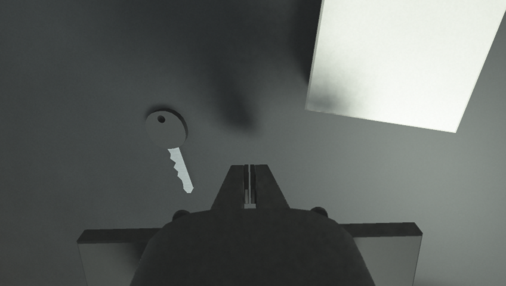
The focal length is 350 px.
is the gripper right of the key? yes
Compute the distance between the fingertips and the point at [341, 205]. Estimated at 54mm.
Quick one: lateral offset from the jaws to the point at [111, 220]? 84mm left.
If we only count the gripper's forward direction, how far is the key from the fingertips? Approx. 26mm.
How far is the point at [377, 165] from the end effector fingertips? 58mm in a straight line.
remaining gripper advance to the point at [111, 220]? Estimated 49mm.
